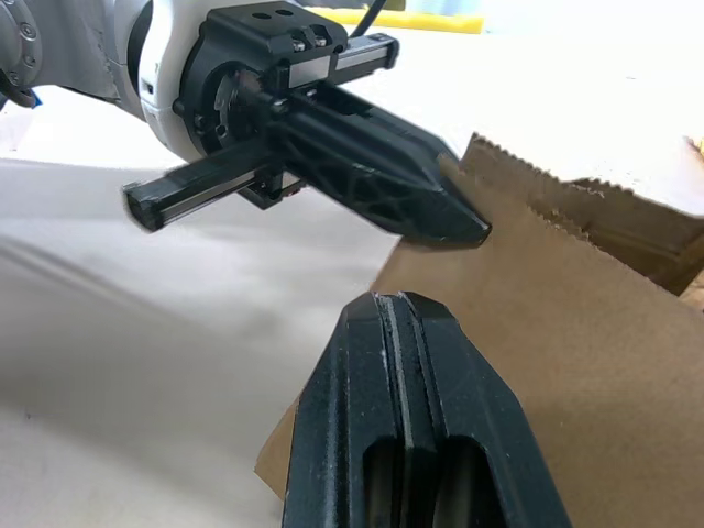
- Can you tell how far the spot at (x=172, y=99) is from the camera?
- 14.6 centimetres.
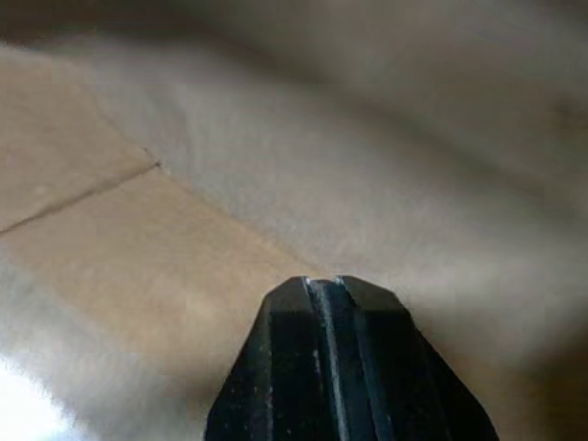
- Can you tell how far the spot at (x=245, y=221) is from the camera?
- 14.5 centimetres.
